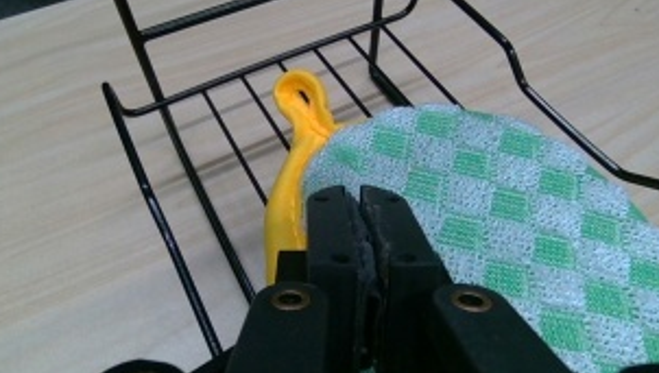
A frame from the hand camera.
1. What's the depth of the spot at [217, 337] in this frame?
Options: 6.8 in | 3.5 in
6.8 in
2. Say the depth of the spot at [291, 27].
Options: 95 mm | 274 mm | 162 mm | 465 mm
274 mm
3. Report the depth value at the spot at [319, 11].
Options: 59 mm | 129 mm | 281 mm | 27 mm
281 mm
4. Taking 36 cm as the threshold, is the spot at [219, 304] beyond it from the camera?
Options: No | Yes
No
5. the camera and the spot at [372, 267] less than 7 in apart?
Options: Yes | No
Yes
